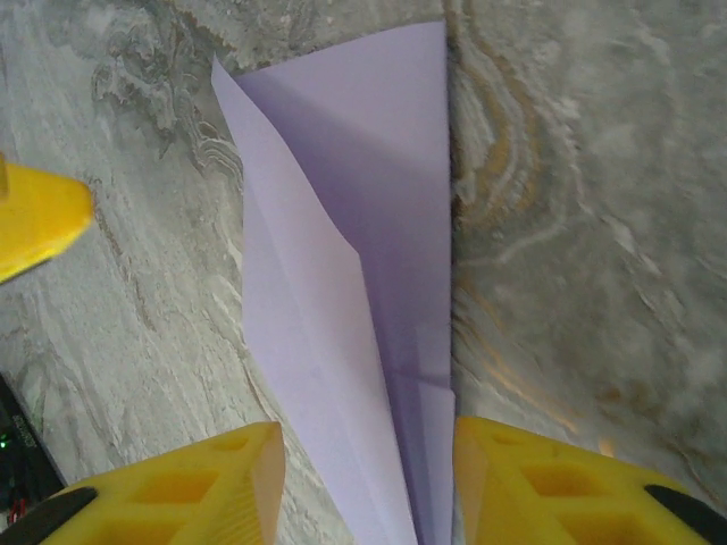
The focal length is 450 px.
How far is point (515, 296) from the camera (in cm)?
11.6
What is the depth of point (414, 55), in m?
0.13
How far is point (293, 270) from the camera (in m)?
0.16
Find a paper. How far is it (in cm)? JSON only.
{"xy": [339, 130], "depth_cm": 14.9}
